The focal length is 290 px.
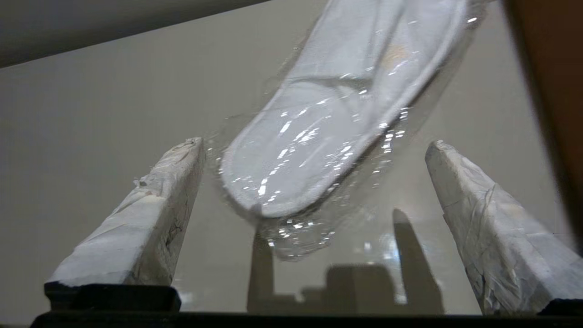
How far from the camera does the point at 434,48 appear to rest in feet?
0.771

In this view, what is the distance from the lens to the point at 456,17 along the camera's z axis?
23.6 cm

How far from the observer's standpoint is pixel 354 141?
8.61 inches

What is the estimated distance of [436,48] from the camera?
0.770 ft
